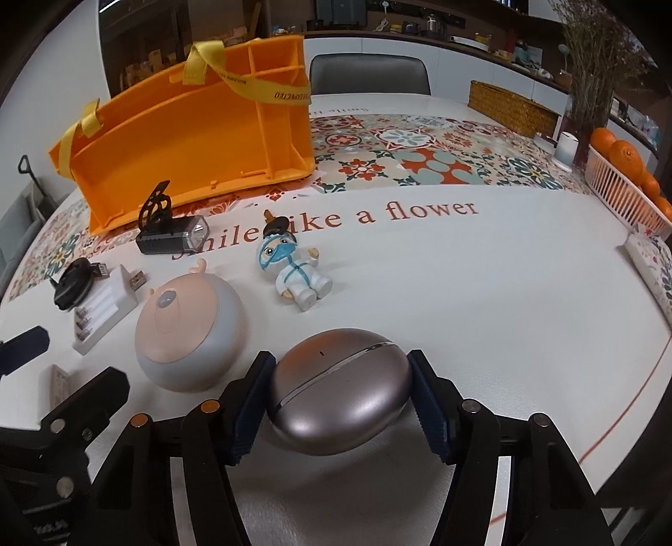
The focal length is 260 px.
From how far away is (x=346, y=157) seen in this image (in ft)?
0.91

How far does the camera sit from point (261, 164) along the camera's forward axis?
8.51 inches

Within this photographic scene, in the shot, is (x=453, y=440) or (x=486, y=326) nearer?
(x=453, y=440)

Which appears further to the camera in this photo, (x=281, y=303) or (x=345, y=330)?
(x=281, y=303)

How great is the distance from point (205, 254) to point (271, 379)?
5.22 inches

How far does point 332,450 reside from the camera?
0.268 ft

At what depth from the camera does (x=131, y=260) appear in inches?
7.34

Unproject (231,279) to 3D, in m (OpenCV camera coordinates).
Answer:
(-0.074, -0.007, 0.166)

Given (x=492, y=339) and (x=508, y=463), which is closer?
(x=508, y=463)

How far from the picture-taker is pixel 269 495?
0.09 meters

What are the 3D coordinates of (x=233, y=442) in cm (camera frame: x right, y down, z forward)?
(-3.2, 4.5, 6.2)

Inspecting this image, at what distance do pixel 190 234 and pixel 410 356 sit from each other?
0.574ft

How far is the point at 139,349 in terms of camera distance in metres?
0.10

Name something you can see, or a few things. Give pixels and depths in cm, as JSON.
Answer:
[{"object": "silver egg-shaped case", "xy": [340, 393], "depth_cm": 8.7}, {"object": "white table", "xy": [483, 303], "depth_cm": 14.8}, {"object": "round peach-and-grey gadget", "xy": [189, 332], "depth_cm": 10.7}, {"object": "orange bin", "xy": [198, 139], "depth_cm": 17.8}]

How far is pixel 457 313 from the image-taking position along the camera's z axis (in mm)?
144

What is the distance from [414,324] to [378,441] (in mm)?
67

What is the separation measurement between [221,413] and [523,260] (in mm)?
220

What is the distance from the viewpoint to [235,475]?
0.302ft
